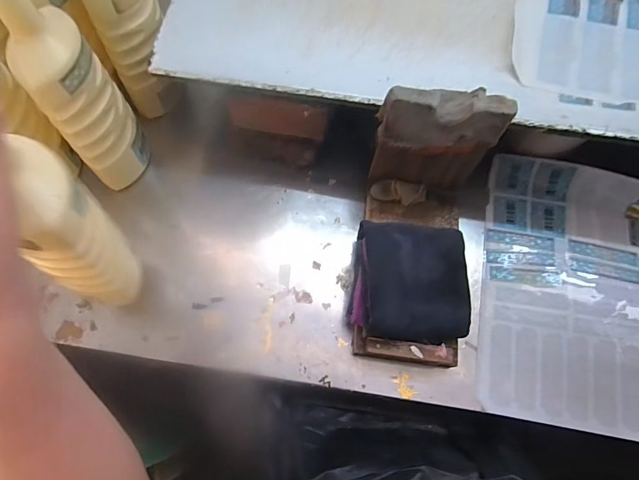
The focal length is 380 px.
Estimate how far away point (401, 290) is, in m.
0.411
